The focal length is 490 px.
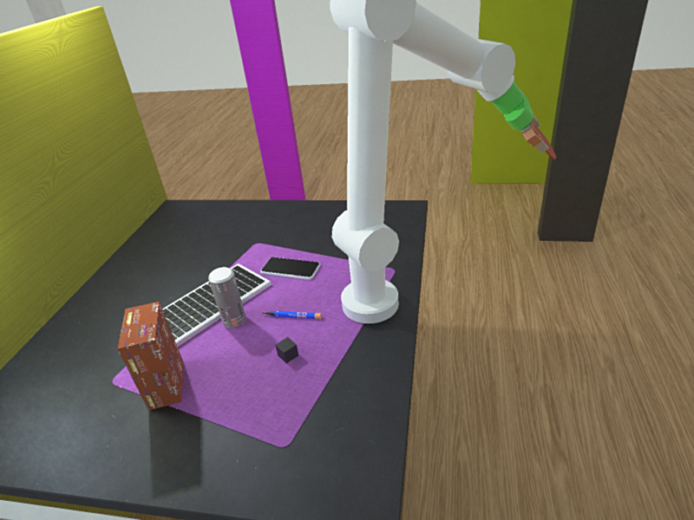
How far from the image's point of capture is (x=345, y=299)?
1.087m

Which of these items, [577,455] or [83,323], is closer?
[83,323]

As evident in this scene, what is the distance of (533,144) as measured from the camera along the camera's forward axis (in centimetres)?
109.4

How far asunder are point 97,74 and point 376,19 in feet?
3.051

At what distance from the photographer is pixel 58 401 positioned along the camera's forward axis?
96.7 centimetres

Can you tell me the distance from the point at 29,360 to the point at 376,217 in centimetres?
81.2

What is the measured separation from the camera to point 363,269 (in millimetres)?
1014

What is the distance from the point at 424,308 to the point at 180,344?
131.3 centimetres

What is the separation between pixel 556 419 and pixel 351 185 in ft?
3.966

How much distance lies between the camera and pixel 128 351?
84.2 cm

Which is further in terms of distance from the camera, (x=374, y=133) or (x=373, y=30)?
(x=374, y=133)

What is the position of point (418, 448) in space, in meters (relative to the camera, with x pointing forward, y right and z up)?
(1.612, 0.234, -0.617)

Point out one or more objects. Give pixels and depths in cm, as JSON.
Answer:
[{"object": "marker", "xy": [295, 315], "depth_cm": 109.7}, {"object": "phone", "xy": [291, 268], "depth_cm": 125.1}, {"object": "block", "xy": [286, 350], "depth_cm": 97.9}, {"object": "box", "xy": [152, 355], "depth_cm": 85.9}]

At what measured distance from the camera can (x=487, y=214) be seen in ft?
9.100

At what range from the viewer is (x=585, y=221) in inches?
94.70

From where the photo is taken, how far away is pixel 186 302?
1162mm

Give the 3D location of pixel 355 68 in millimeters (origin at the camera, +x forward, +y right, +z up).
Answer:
(816, 14, 317)

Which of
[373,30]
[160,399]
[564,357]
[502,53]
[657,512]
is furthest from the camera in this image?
[564,357]
